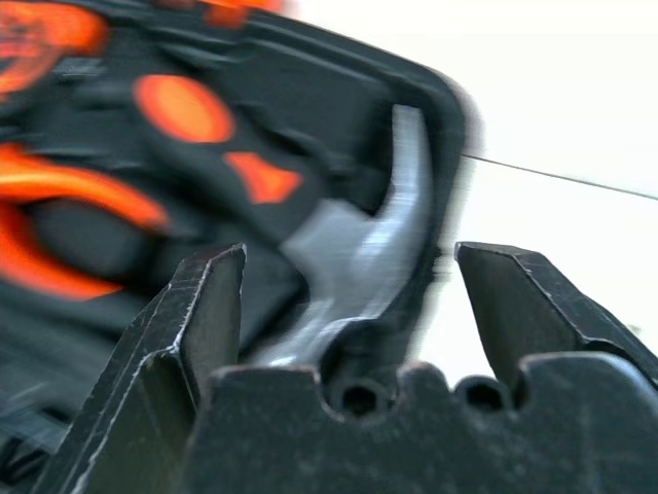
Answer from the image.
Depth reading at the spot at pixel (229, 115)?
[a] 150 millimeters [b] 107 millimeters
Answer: a
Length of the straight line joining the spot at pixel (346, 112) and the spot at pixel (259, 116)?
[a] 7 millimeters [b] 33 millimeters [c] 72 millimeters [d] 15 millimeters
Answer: b
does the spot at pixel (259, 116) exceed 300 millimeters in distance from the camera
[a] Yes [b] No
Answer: b
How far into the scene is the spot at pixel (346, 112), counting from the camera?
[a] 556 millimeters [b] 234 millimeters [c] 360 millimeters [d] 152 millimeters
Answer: d
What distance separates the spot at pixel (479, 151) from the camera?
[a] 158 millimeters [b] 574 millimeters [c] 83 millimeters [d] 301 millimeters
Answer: a
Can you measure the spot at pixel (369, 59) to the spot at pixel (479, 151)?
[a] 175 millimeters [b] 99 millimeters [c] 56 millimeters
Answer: c
